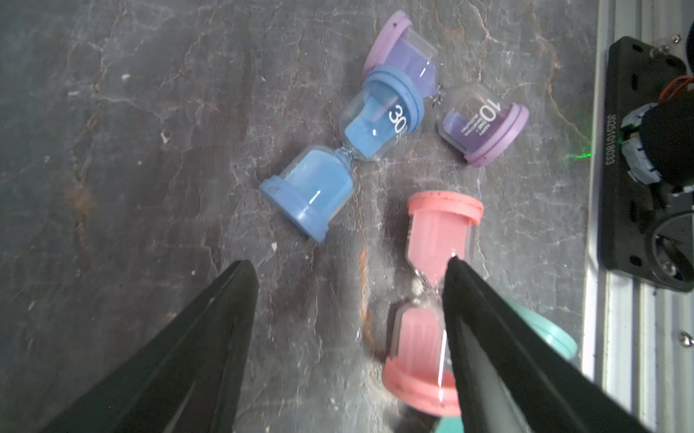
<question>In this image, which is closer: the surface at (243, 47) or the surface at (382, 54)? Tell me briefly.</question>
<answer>The surface at (382, 54) is in front.</answer>
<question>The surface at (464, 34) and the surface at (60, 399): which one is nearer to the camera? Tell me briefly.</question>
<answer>Pretty sure it's the surface at (60, 399).</answer>
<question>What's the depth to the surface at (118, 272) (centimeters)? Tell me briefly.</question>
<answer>The depth is 14.4 cm.</answer>
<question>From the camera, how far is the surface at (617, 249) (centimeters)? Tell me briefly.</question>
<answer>About 17.4 cm.</answer>
